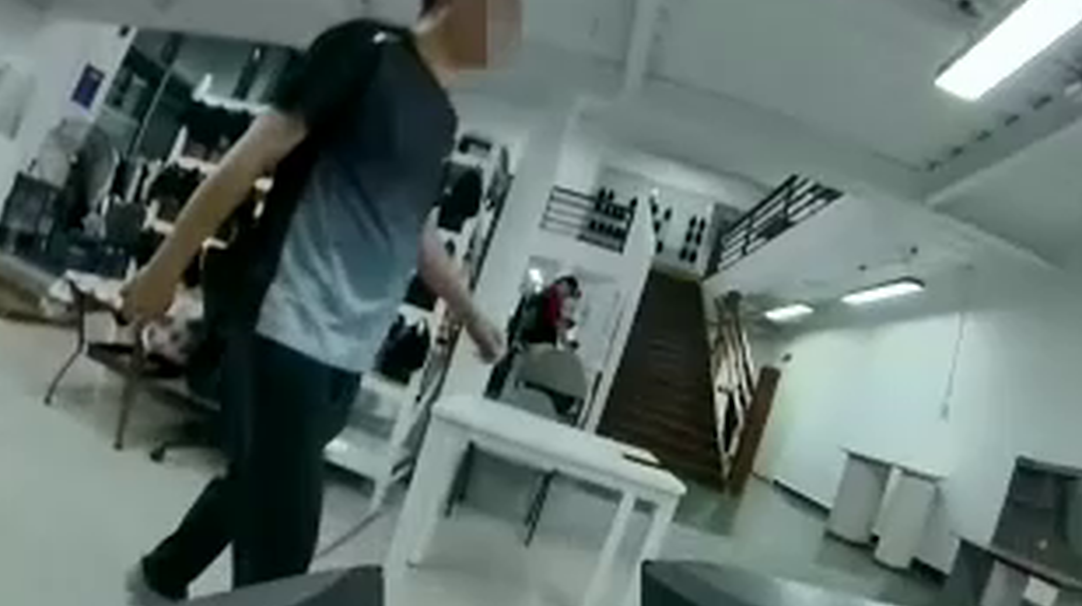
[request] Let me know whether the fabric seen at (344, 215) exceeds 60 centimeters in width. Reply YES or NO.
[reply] NO
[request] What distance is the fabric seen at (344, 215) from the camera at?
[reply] Estimated at 0.900 meters.
